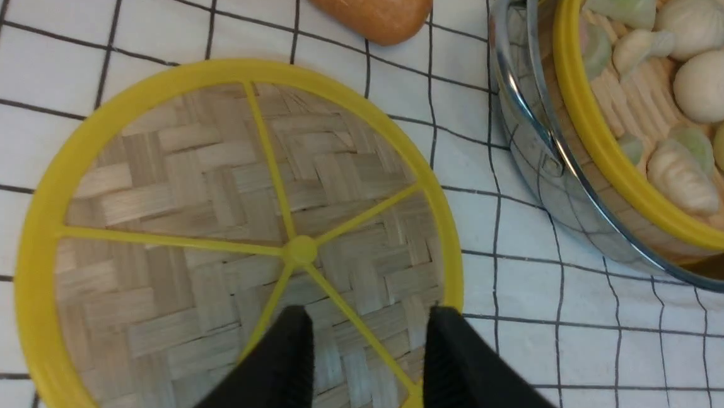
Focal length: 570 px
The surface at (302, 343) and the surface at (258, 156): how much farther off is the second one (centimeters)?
17.4

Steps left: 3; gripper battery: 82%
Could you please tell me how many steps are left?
3 steps

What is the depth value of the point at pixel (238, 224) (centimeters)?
25.5

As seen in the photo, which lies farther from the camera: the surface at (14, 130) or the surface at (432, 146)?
surface at (432, 146)

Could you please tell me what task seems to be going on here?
The gripper seems to be handling the round woven piece with the yellow rim.

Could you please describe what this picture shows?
A dark gripper is over a round woven piece with a yellow rim and spokes, on a white cloth with dark grid lines, near a metal-rimmed container holding pale, rounded food-like items.

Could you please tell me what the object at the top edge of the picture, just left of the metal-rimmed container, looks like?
A smooth, rounded, orange-brown item

